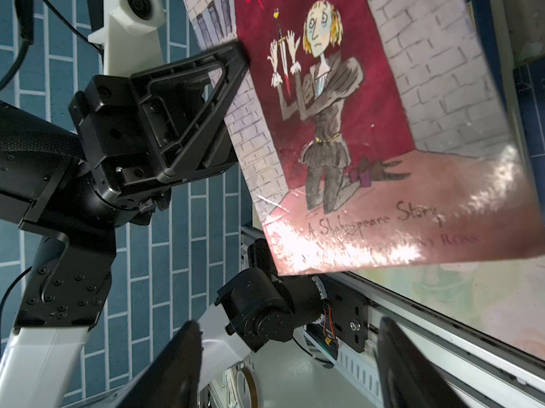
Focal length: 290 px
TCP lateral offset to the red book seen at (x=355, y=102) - 32 mm right
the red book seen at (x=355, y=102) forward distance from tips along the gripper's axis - 58 mm
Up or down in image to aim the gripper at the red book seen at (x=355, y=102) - Up
